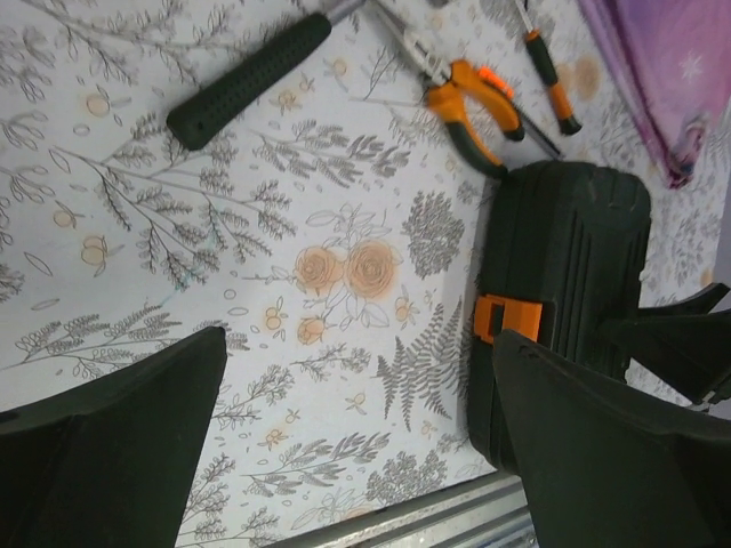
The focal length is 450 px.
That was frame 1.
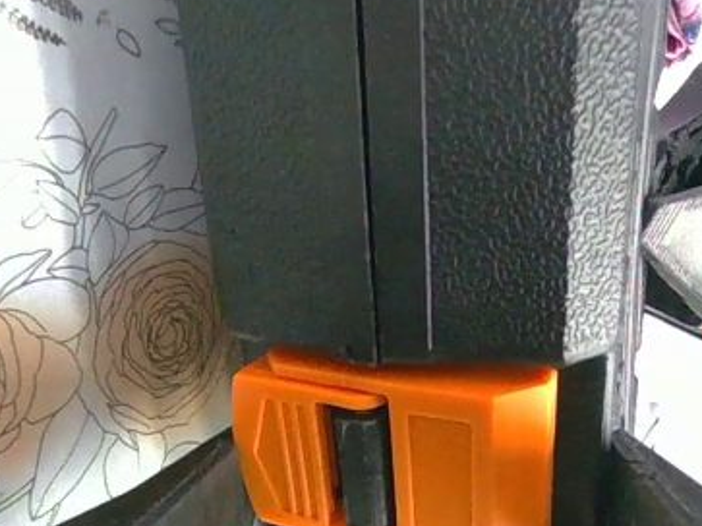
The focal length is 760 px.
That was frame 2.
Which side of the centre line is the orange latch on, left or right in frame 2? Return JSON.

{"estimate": "right"}

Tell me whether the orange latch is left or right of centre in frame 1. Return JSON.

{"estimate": "right"}

